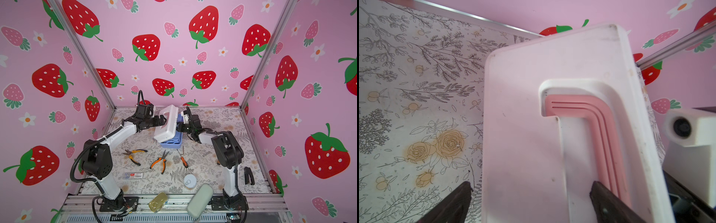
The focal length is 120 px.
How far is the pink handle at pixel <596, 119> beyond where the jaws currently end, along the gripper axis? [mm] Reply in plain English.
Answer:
About 28 mm along the axis.
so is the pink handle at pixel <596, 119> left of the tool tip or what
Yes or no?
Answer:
no
